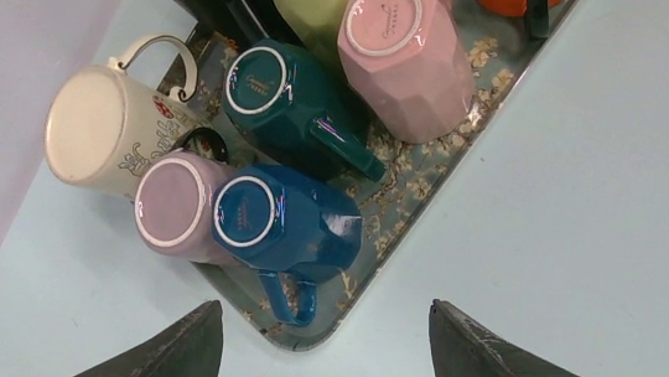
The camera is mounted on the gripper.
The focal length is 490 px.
**Of the faceted pink mug seen at (x=405, y=62) or the dark mug seen at (x=290, y=107), which would a right-moving sweep hit last?**
the faceted pink mug

**Laying a cloth over one half of the frame, left or right, which half leaves the cream mug seen at (x=110, y=124) uncovered?**
right

**Name the side of the cream mug seen at (x=110, y=124) where the faceted pink mug seen at (x=405, y=62) isn't, left or right.**
left

**If the left half of the photo were blacked out, could you still see the part of the blossom-patterned metal tray seen at (x=498, y=47)?**
yes

**Of the two sideways gaps around the blossom-patterned metal tray seen at (x=498, y=47), is the gap to the left border the smaller one?**
no

